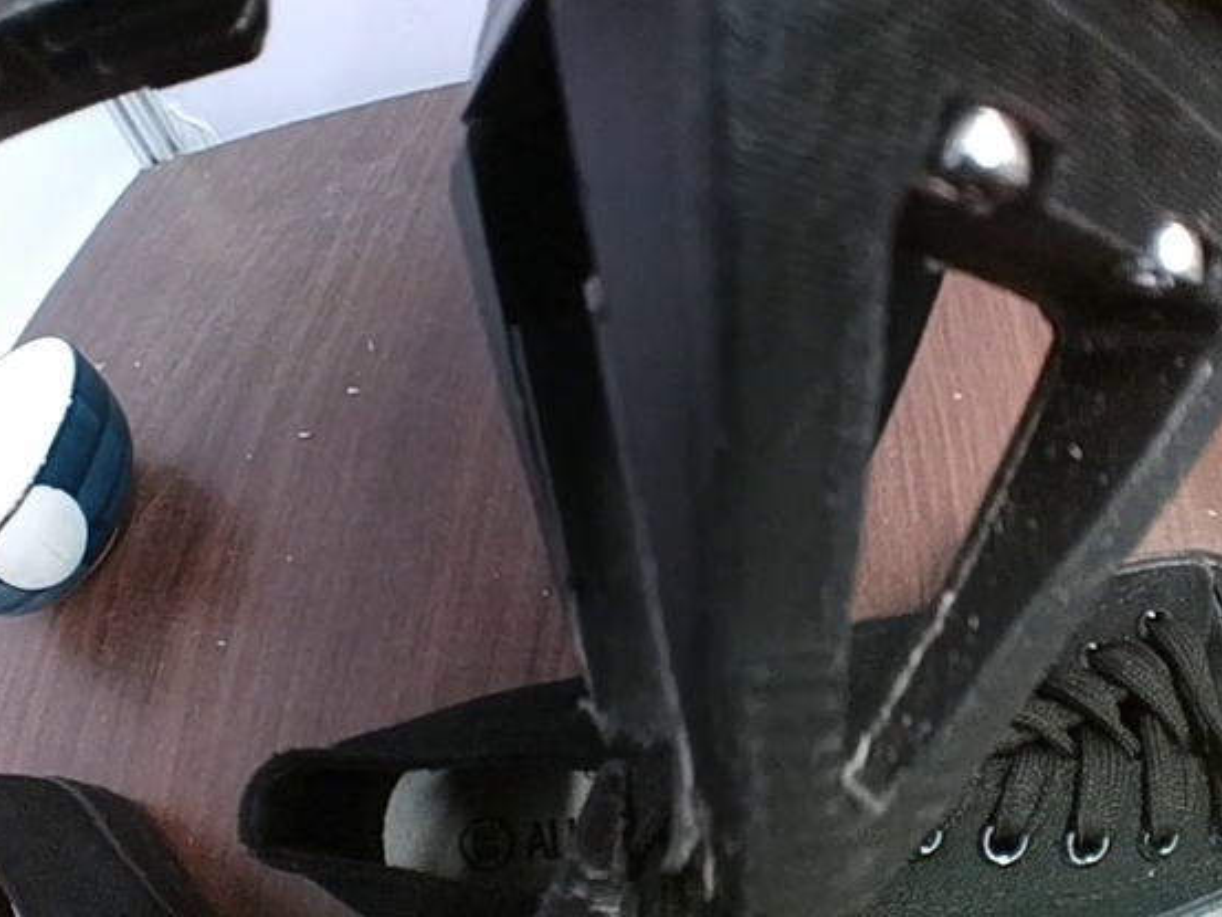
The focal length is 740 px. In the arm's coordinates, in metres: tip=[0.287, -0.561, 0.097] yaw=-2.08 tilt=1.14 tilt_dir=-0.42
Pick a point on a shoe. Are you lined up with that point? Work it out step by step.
Shoe: at (1159, 783)
Where the gripper would land, going straight down: (717, 853)
Gap right in the image ≈ 0.086 m
Gap up in the image ≈ -0.006 m, ignoring height (the point only appears above the landing spot because of the viewpoint)
Image right, in the arm's axes = (cos(yaw), sin(yaw)) = (cos(-2.08), sin(-2.08)) = (-0.487, -0.873)
Image up, in the arm's axes = (-sin(yaw), cos(yaw)) = (0.873, -0.487)
Move = gap right × image right + gap up × image up = 0.086 × (-0.487, -0.873) + (-0.006) × (0.873, -0.487) = (-0.047, -0.072) m
Goal = tip + move = (0.287, -0.561) + (-0.047, -0.072) = (0.240, -0.633) m
Distance to move = √((-0.047)² + (-0.072)²) = 0.086 m
Lined up (within 0.02 m)? 0.086 ≥ 0.02, so no
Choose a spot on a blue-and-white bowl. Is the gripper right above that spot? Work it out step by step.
Blue-and-white bowl: at (29, 458)
Where the gripper would land, going straight down: (717, 853)
Gap right in the image ≈ -0.213 m
Gap up in the image ≈ 0.087 m
Image right, in the arm's axes = (cos(yaw), sin(yaw)) = (cos(-2.08), sin(-2.08)) = (-0.487, -0.873)
Image up, in the arm's axes = (-sin(yaw), cos(yaw)) = (0.873, -0.487)
Move = gap right × image right + gap up × image up = -0.213 × (-0.487, -0.873) + 0.087 × (0.873, -0.487) = (0.180, 0.144) m
Goal = tip + move = (0.287, -0.561) + (0.180, 0.144) = (0.467, -0.417) m
Distance to move = √(0.180² + 0.144²) = 0.231 m
Lined up (within 0.02 m)? 0.231 ≥ 0.02, so no
